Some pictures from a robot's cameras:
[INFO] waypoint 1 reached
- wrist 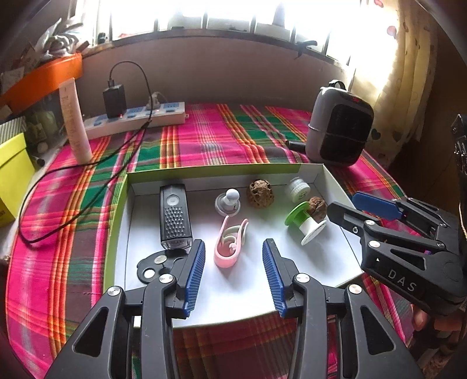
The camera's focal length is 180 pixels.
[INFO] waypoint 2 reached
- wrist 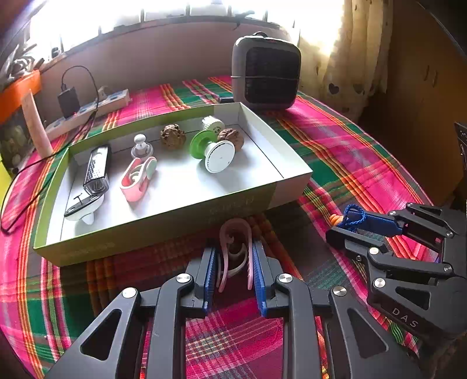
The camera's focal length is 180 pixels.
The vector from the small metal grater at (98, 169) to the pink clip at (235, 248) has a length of 15.1 centimeters.
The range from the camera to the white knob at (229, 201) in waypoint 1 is 16.5 centimeters.
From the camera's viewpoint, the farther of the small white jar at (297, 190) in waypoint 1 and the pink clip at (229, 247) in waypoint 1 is the small white jar.
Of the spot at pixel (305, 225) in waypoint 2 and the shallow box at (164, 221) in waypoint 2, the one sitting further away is the spot at pixel (305, 225) in waypoint 2.
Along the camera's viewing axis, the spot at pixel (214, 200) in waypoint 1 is 19.7 centimeters out.
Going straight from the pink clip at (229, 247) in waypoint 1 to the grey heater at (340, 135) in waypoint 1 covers 23.3 centimeters.
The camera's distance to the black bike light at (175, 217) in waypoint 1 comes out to 15.0 centimeters.
